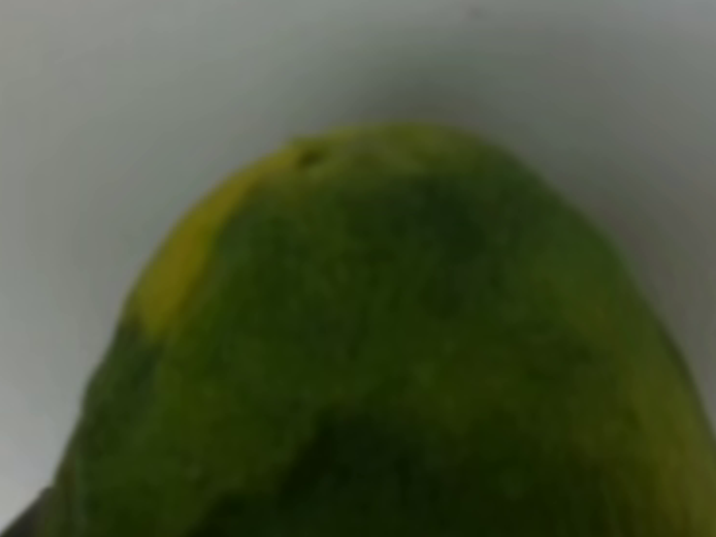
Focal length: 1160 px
**i need the depth for pixel (235, 37)
I need it in millimetres.**
123 mm.

**For this image, determine the depth of pixel (175, 111). I need it in millimetres.**
127 mm from the camera.

**I'd like the distance from the camera to pixel (709, 123). I need it in millimetres.**
It's roughly 123 mm from the lens.

**Kindly provide the distance between pixel (600, 229) and pixel (515, 95). I need it in millimetres.**
I'd say 17 mm.

**what is distance of pixel (515, 95) to the camera
I need it in millimetres.**
The depth is 124 mm.

**Less than 300 mm from the camera: is that where pixel (74, 369) is?**
yes

**Find the depth of pixel (680, 322). I need it in millimetres.**
131 mm from the camera.

